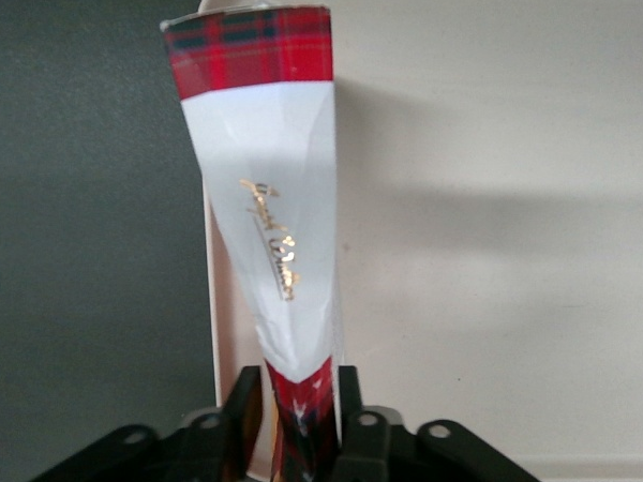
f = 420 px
Depth order question: does the spot at pixel x=134, y=473 come after the spot at pixel x=402, y=379 going away from the camera? Return a boolean.
false
Tell me the distance from the camera to the spot at pixel x=93, y=126. Reply in plain English.
Maybe 8 inches.
How distant is the spot at pixel x=402, y=379 from the spot at pixel x=506, y=121? Reply in plain English.
~6 inches
